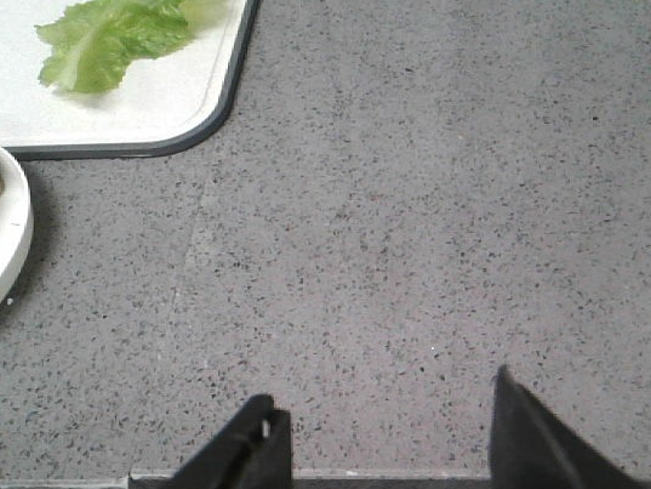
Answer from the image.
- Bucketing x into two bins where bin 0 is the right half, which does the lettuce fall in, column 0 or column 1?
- Column 1.
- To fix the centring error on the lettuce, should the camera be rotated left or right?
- Left.
